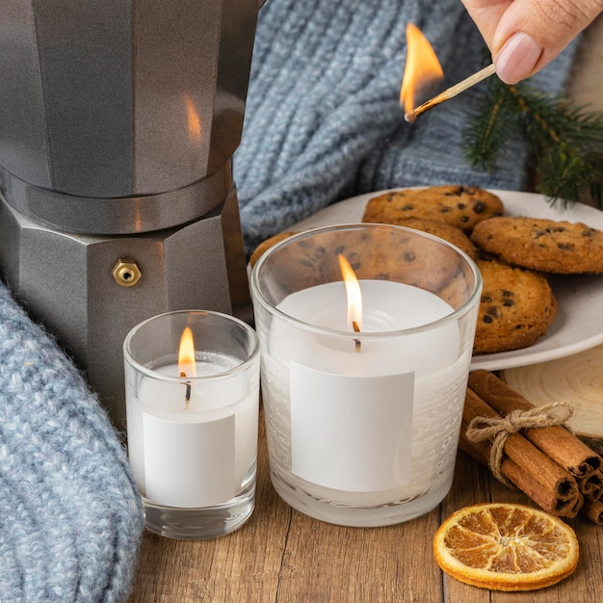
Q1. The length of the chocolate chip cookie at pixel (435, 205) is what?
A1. Approximately 66mm.

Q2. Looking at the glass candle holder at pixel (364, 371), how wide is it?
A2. Approximately 76mm.

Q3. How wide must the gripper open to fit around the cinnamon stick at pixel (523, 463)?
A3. Approximately 16mm.

